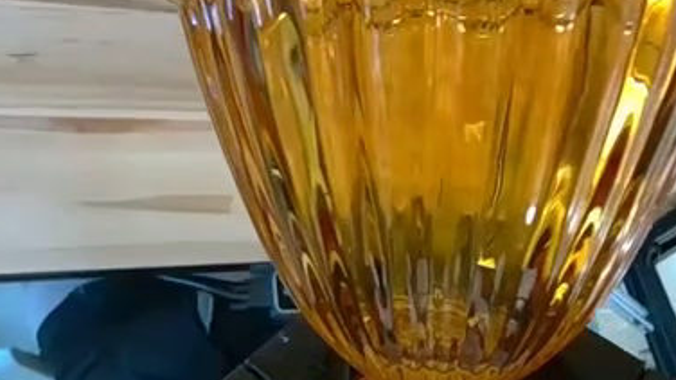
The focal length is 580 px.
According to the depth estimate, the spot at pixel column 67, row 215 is 46 cm from the camera.
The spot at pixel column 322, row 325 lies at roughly 8 cm from the camera.
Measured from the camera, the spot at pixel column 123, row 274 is 57 cm away.
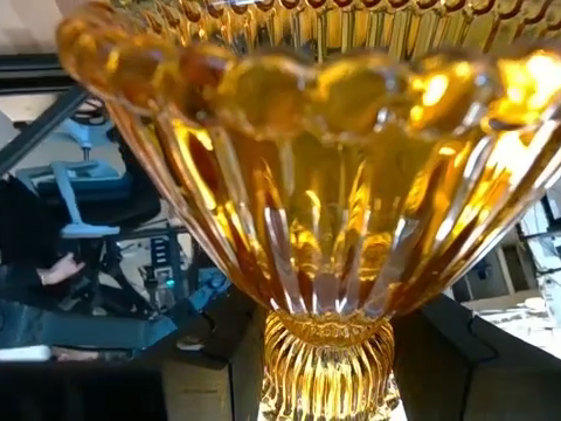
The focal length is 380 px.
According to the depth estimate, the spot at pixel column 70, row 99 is 62 cm from the camera.
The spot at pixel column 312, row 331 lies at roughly 8 cm from the camera.
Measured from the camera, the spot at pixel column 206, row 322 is 7 cm away.
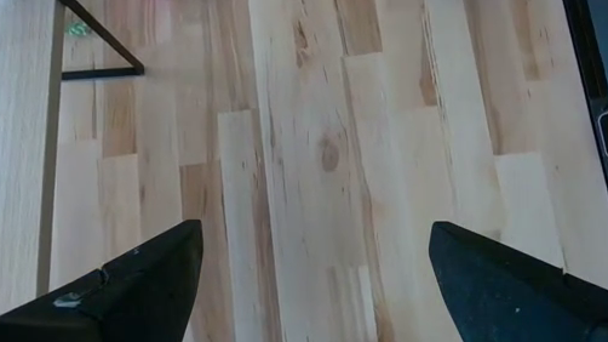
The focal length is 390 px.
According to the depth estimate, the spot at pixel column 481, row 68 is 40 cm from the camera.
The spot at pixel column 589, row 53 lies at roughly 40 cm from the camera.
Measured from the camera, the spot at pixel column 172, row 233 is 9 cm away.
